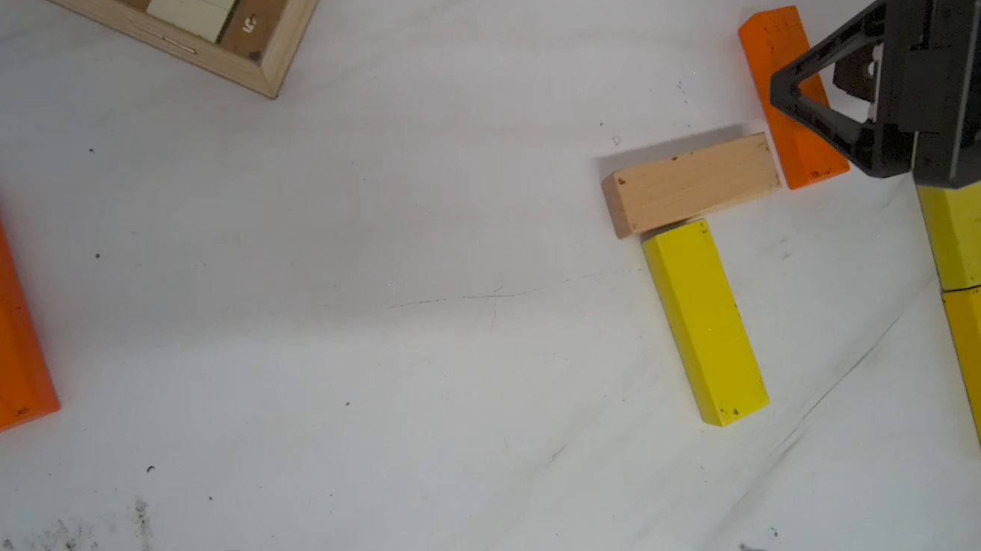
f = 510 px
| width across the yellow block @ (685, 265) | 3.2cm |
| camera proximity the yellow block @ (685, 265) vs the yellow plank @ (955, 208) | The yellow block |
